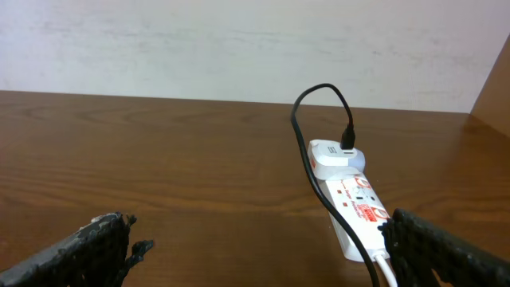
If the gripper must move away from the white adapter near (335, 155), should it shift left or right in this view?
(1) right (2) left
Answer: 2
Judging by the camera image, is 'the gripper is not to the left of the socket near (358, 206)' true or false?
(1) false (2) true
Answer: 1
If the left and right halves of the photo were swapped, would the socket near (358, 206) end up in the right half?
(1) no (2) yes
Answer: 1
